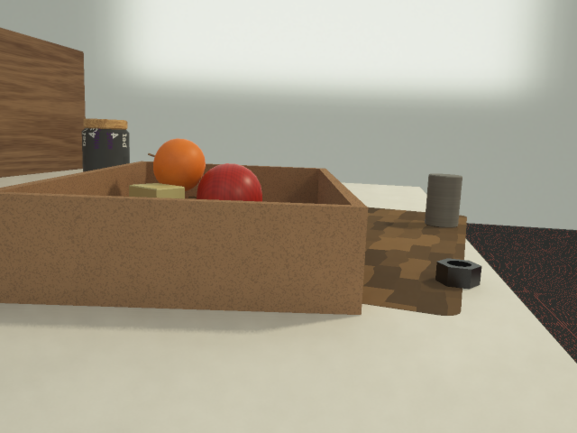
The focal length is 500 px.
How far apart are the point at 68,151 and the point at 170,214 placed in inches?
45.62

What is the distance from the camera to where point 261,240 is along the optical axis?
334 millimetres

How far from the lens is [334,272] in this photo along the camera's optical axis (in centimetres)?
33.8

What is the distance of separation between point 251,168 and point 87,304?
0.386 metres

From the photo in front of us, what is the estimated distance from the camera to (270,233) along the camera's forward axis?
33.3cm

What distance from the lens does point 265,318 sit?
1.085 ft

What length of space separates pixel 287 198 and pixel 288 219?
372mm

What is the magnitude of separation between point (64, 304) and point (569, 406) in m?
0.307

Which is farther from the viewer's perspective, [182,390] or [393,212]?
[393,212]

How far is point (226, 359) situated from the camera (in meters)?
0.270

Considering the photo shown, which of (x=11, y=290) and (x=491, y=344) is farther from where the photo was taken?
(x=11, y=290)

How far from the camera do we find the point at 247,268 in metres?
0.337

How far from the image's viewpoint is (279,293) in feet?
1.117

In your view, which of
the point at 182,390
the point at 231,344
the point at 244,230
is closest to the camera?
the point at 182,390

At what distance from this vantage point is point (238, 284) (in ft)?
1.113

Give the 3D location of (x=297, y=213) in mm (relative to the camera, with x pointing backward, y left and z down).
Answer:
(-331, -6, -2)

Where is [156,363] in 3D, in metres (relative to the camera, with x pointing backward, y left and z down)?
(-0.262, 0.069, 0.077)
